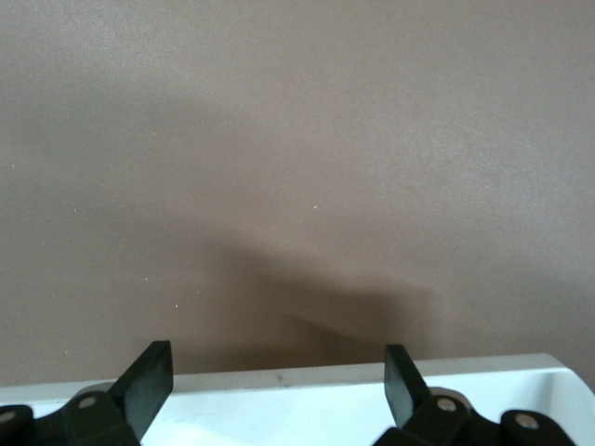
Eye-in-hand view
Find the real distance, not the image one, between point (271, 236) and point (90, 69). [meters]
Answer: About 0.138 meters.
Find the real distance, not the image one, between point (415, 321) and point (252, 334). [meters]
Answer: About 0.107 meters.
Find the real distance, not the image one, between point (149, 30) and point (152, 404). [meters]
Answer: About 0.186 meters.
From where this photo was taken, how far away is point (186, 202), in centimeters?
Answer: Looks like 21.7 centimeters.
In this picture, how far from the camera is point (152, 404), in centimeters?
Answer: It's 13.1 centimeters away.
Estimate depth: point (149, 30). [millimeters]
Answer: The camera is 195 millimeters from point (149, 30).
